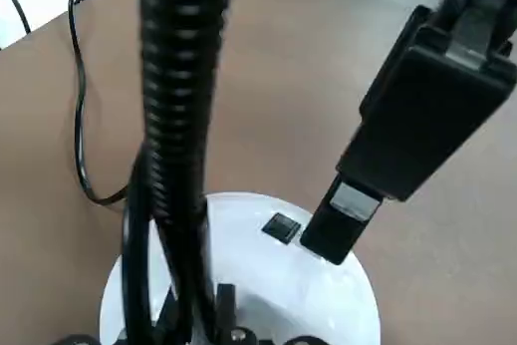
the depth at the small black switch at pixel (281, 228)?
8.9 inches
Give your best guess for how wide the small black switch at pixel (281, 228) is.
0.7 inches
